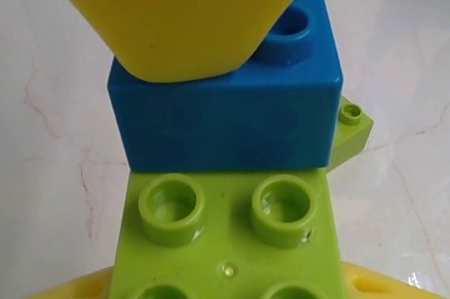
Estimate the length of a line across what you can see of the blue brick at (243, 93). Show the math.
Real size ≈ 3.2 cm
Endpoints: (119, 127), (339, 67)
Size in the image = √((339 − 119)² + (127 − 67)²) = 228 px
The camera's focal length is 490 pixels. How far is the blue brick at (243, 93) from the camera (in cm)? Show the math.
Distance = focal length × real size ÷ size in the image = 490 × 3.2 ÷ 228 = 6.9 cm
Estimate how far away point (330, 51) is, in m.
0.068
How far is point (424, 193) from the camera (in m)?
0.207
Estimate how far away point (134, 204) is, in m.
0.073
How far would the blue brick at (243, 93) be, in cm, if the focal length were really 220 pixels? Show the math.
Distance = focal length × real size ÷ size in the image = 220 × 3.2 ÷ 228 = 3.1 cm
